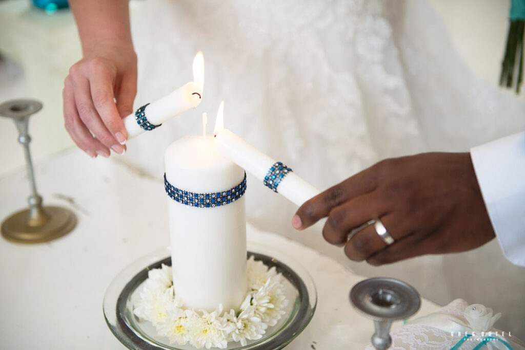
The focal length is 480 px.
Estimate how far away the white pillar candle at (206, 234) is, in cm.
50.7
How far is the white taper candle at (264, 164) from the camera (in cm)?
45.3
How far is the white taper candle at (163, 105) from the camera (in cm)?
52.3
